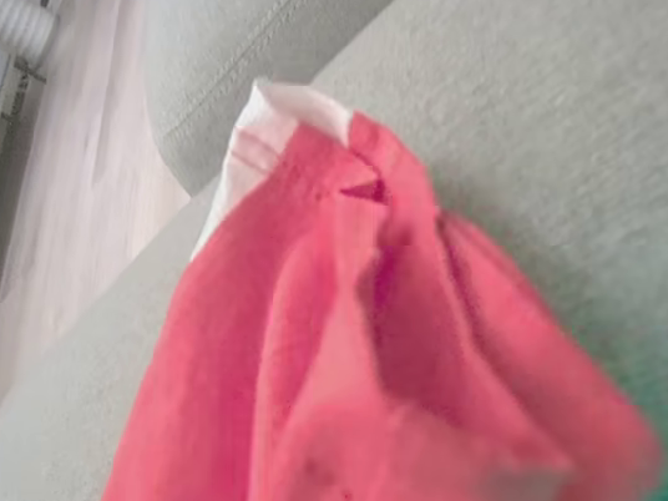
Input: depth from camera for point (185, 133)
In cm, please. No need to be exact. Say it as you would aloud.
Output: forty-eight centimetres
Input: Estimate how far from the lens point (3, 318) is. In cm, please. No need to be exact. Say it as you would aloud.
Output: two hundred eleven centimetres
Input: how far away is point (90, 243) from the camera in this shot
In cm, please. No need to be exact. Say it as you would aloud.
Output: one hundred sixty-six centimetres
